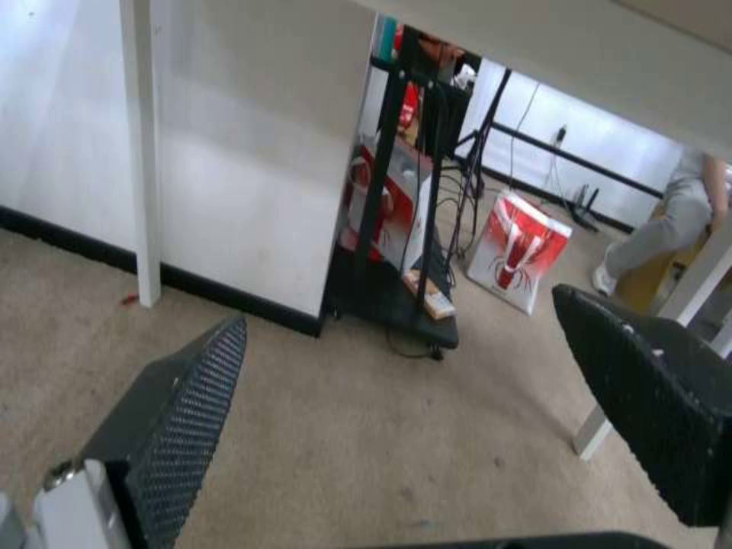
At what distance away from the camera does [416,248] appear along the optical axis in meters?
1.12

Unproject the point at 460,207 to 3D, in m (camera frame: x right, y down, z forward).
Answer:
(0.392, -0.231, 1.556)

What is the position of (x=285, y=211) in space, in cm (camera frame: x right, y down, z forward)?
(-19.9, -12.9, 91.4)

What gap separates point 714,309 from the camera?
5.527ft

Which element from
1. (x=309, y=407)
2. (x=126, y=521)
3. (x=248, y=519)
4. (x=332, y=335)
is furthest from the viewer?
(x=332, y=335)

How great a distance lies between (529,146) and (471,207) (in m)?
1.04

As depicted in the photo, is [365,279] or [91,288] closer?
[91,288]

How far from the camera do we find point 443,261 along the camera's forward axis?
4.644 ft

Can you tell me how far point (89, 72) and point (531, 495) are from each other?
1.26 m

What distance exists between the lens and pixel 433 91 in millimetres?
934

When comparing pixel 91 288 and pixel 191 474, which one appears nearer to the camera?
pixel 191 474

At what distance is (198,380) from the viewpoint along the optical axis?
8.9 centimetres

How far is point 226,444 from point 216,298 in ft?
1.18

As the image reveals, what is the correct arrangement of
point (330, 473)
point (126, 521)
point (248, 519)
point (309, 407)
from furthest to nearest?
1. point (309, 407)
2. point (330, 473)
3. point (248, 519)
4. point (126, 521)

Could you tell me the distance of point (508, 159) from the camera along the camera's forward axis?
9.528ft

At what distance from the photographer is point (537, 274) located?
1.46 m

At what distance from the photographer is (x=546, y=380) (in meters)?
1.25

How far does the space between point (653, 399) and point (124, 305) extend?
3.526ft

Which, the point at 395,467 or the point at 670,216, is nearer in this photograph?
the point at 395,467

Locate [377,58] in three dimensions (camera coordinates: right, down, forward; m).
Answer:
(0.028, -0.426, 0.942)

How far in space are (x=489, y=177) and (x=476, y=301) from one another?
1.73 metres

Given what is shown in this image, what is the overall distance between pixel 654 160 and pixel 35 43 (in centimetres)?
357.4

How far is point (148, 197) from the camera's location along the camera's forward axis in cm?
82.5
